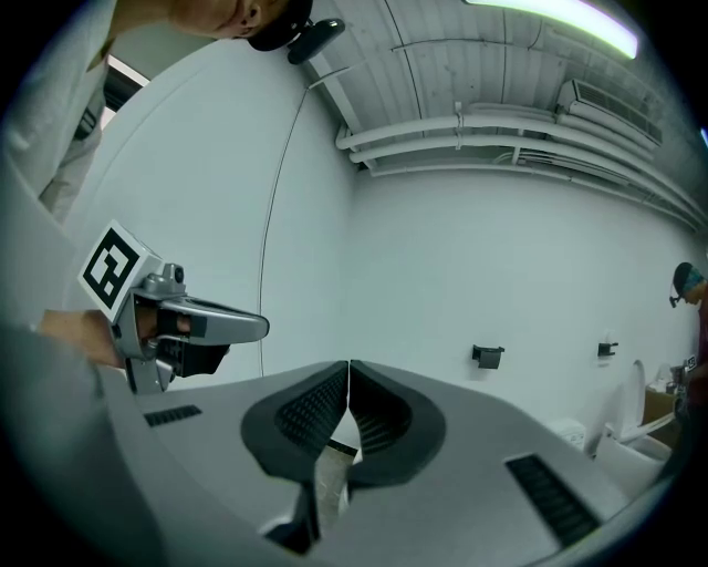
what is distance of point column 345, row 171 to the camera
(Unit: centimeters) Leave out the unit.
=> 135.8
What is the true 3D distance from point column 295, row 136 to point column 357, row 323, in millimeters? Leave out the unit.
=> 1347
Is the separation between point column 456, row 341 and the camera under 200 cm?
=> Yep
